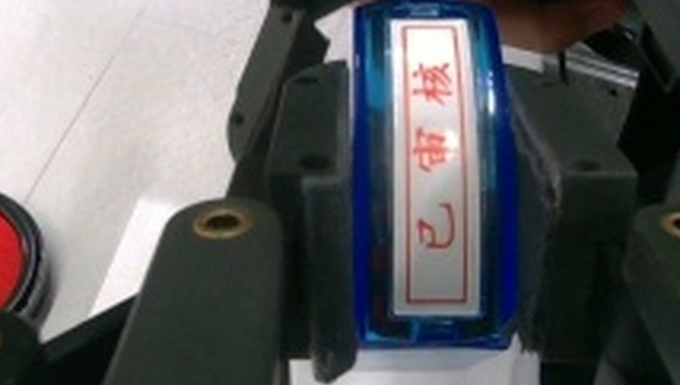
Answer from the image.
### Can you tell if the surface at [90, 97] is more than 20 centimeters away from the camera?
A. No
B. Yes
B.

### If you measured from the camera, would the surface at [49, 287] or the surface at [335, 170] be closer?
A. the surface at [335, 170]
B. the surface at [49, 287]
A.

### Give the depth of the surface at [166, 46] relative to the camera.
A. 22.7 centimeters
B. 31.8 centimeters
B.

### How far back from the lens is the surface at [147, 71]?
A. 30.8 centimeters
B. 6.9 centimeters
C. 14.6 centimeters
A.

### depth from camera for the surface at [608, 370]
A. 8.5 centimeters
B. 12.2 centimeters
A.

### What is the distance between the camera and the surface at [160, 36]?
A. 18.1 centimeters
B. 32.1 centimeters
B.

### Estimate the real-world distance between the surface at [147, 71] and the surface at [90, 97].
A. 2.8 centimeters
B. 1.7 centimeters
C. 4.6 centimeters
A.

